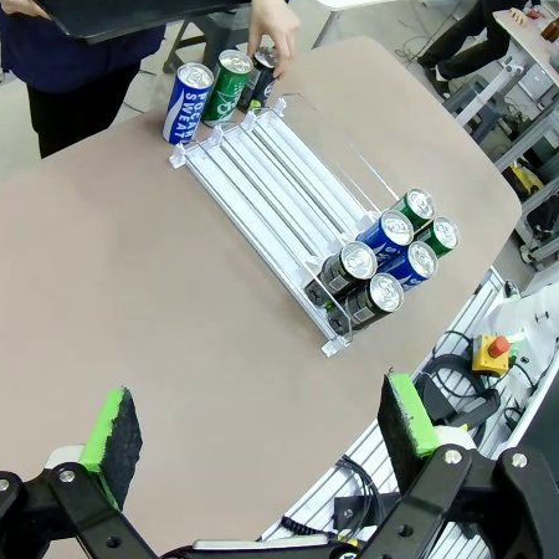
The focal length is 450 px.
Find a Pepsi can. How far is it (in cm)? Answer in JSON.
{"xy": [391, 232], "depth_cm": 55.7}
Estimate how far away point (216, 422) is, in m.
0.544
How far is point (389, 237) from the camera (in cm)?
55.3
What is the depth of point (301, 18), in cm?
244.7
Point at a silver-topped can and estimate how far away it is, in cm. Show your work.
Position in the image: (353, 266)
Edge pixels: (330, 257), (349, 289)
Apparent span = √((349 − 330)² + (289 − 257)²) = 37 px
Actual span ≈ 4.8 cm
Distance = focal length × actual span ÷ apparent span = 450 × 4.8 ÷ 37 = 58.4 cm
